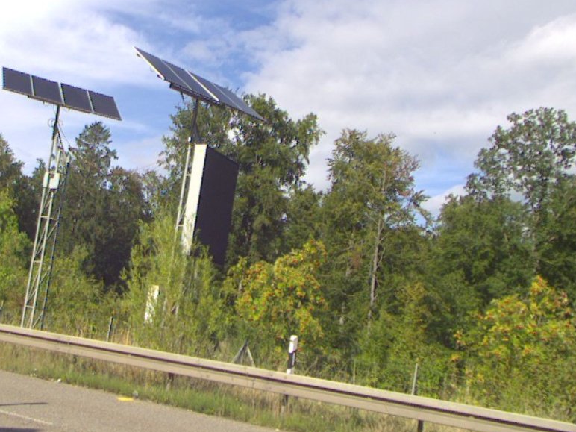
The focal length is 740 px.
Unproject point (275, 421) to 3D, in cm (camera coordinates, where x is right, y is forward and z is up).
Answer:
(-17, 1054, -285)

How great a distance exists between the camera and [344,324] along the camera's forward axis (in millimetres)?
60821

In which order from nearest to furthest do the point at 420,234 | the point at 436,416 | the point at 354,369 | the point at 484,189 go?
the point at 436,416, the point at 354,369, the point at 420,234, the point at 484,189

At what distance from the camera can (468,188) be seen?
213ft

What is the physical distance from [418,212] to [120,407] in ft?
171

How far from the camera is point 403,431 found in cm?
1050

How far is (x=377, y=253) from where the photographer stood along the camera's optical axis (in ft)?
194

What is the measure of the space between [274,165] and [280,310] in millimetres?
48962

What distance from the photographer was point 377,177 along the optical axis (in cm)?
6138

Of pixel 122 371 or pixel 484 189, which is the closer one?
pixel 122 371

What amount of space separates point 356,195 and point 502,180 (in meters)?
12.4

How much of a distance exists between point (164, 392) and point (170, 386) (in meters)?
0.31

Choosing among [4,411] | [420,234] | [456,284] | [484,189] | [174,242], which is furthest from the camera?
[456,284]

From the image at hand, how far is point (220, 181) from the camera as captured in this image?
575 inches

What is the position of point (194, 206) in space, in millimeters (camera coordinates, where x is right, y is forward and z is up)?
(-1798, 14006, 186)

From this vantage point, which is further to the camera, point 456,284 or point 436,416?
point 456,284

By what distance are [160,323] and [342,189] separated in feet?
193

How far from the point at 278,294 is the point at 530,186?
1844 inches

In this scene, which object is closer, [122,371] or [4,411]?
[4,411]

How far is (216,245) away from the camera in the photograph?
14604 millimetres

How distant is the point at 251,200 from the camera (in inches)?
2689

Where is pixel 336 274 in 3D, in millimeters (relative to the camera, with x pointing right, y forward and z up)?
(3596, 59905, -4540)

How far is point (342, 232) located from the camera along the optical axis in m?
74.6
